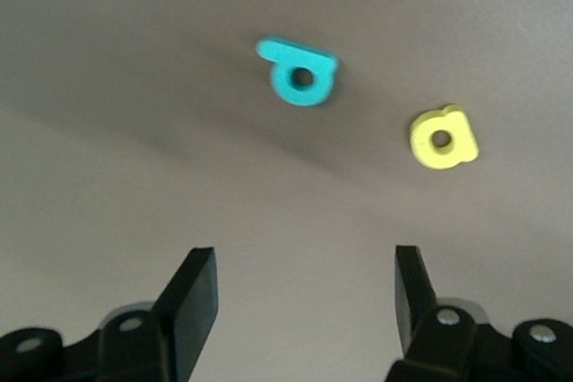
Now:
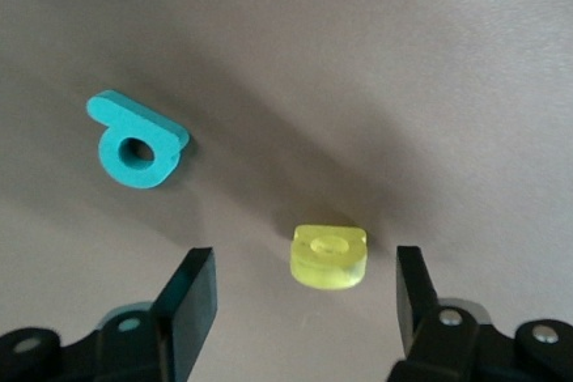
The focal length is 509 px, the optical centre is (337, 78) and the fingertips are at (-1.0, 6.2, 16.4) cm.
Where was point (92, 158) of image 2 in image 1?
[264, 91]
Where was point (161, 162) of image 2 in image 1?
[321, 82]
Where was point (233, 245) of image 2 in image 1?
[375, 144]
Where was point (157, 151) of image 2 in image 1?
[317, 73]
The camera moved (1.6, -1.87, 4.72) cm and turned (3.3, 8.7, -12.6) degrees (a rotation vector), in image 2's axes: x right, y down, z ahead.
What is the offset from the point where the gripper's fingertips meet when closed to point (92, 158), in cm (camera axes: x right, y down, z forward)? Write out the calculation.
In image 1: (264, 91)
Lens distortion: small
Corrected for the turn = (264, 91) rotated by (-3.3, -8.7, 12.6) degrees = (179, 96)
Parallax in x = 179 - 92 = 87 px
Pixels from centre = 179 - 337 = -158 px
Depth = (focal length * move right - pixels from centre * move ahead) / parallax = (509 * 1.6 - (-158) * 4.72) / 87 = (814.4 - (-745.76)) / 87 = 1560.16 / 87 = 17.9 cm
Right of the camera = (x - centre x) * depth / focal length = (92 - 337) * 17.9 / 509 = -8.6 cm
Down from the camera = (y - centre y) * depth / focal length = (158 - 78) * 17.9 / 509 = 2.8 cm
From the fingertips = (right, down, depth) - fingertips = (-8.6, 2.8, 17.9) - (-1.0, 6.2, 16.4) = (-7.6, -3.4, 1.5) cm
Would closing now pinch that exact spot? no
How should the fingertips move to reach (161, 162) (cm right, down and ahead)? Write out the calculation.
In image 1: (321, 82)
Lens distortion: small
Corrected for the turn = (321, 82) rotated by (-3.3, -8.7, 12.6) degrees = (239, 99)
Parallax in x = 239 - 161 = 78 px
Pixels from centre = 239 - 337 = -98 px
Depth = (focal length * move right - pixels from centre * move ahead) / parallax = (509 * 1.6 - (-98) * 4.72) / 78 = (814.4 - (-462.56)) / 78 = 1276.96 / 78 = 16.4 cm
Right of the camera = (x - centre x) * depth / focal length = (161 - 337) * 16.4 / 509 = -5.7 cm
Down from the camera = (y - centre y) * depth / focal length = (162 - 78) * 16.4 / 509 = 2.7 cm
From the fingertips = (right, down, depth) - fingertips = (-5.7, 2.7, 16.4) - (-1.0, 6.2, 16.4) = (-4.7, -3.5, 0.0) cm
Would closing now pinch that exact spot? no
